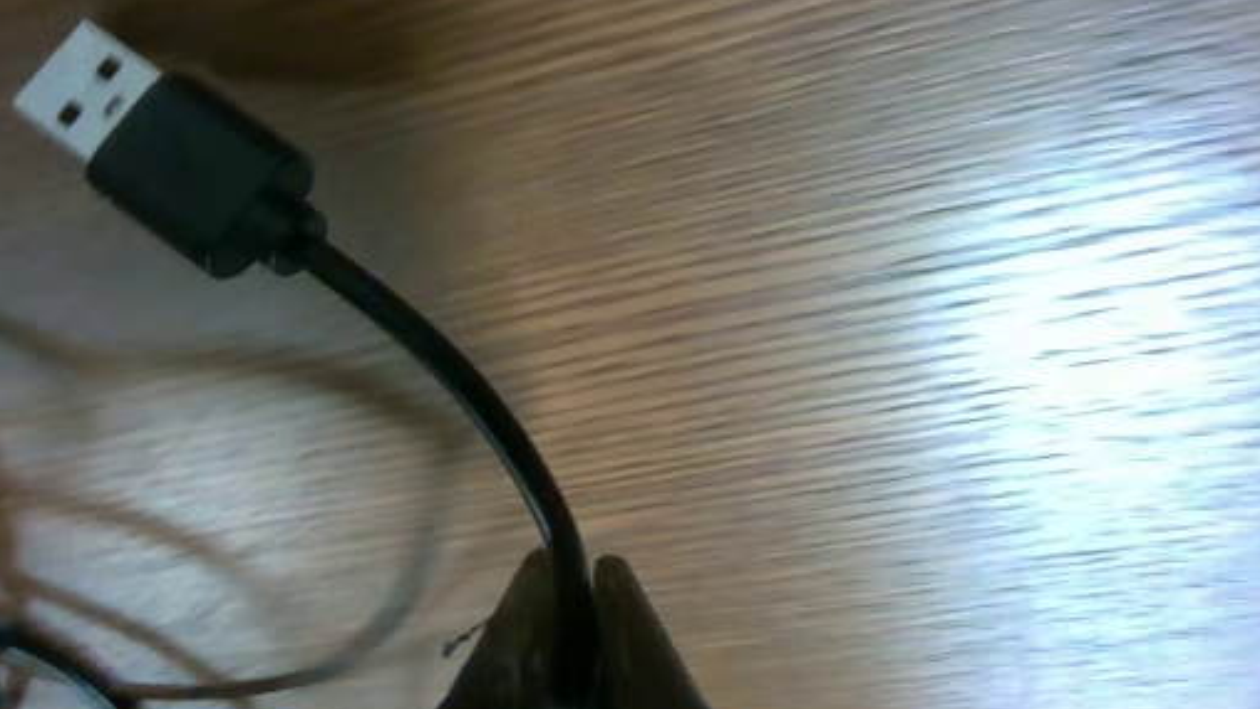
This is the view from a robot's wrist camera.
Estimate the camera's range to the USB plug near (192, 167).
A) 3 cm
B) 8 cm
C) 13 cm
D) 5 cm
-> B) 8 cm
